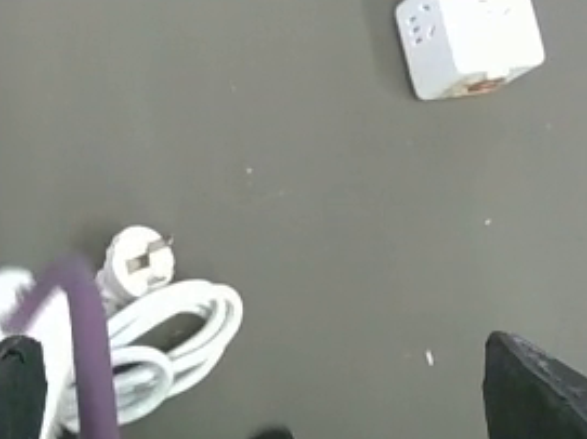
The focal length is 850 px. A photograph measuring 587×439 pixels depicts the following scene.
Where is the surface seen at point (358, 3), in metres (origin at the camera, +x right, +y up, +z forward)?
(0.037, 0.125, 0.497)

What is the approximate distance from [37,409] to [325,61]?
1.201 ft

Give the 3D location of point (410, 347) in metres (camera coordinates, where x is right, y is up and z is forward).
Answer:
(0.064, -0.071, 0.470)

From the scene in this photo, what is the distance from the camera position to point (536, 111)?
532 millimetres

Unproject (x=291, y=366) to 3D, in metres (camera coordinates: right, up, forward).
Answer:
(-0.001, -0.077, 0.441)

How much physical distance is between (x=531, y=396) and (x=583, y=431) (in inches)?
0.82

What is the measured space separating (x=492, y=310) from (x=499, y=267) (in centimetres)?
2.6

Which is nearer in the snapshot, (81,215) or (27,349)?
(27,349)

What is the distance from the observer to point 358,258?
18.39 inches

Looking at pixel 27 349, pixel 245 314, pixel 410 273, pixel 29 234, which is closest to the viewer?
pixel 27 349

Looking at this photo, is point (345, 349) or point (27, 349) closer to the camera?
point (27, 349)

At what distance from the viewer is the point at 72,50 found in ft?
1.403

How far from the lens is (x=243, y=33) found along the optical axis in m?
0.466

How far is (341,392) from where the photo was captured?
0.449 meters

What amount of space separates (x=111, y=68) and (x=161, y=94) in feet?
0.094

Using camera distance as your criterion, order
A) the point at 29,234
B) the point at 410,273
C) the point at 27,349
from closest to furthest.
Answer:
1. the point at 27,349
2. the point at 29,234
3. the point at 410,273

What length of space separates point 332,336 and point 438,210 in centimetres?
10.0

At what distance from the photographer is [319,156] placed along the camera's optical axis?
1.539ft

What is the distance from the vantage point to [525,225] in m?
0.514

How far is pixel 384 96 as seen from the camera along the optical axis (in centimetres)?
49.2

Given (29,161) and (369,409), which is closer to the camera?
(29,161)

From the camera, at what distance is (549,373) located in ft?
0.397
